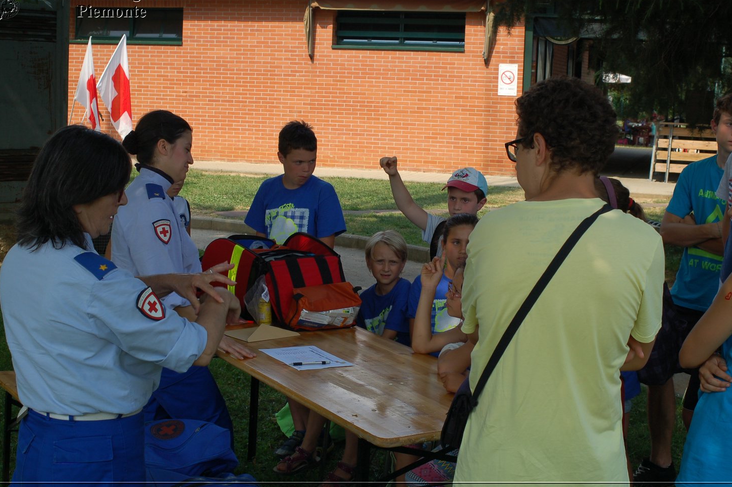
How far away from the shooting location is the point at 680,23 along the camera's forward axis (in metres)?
6.36

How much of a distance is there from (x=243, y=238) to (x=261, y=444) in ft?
3.95

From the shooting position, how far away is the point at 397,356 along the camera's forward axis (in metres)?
3.39

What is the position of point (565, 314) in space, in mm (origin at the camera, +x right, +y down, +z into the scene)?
(483, 171, 1824)

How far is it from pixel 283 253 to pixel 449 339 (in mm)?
1020

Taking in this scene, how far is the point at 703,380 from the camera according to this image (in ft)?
8.20

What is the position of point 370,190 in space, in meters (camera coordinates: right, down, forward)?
(0.08, -0.97, 13.79)

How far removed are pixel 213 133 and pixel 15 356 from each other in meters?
16.0

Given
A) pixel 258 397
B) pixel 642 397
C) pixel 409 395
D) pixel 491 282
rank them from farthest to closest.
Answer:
pixel 642 397 → pixel 258 397 → pixel 409 395 → pixel 491 282

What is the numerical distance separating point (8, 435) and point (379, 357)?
197 centimetres

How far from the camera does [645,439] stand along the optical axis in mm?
4415

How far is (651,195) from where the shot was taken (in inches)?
553

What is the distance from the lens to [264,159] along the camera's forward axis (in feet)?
57.6

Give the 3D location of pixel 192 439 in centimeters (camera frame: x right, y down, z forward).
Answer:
(-68, 77, 299)

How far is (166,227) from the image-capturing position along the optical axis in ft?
10.4

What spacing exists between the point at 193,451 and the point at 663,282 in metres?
1.88

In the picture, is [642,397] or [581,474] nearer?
[581,474]

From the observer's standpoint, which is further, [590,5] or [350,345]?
[590,5]

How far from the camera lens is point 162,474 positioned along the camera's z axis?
2854 mm

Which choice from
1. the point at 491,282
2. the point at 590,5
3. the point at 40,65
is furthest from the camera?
the point at 40,65

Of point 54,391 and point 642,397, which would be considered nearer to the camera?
point 54,391

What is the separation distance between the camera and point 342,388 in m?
2.92

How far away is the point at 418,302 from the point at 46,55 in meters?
6.29
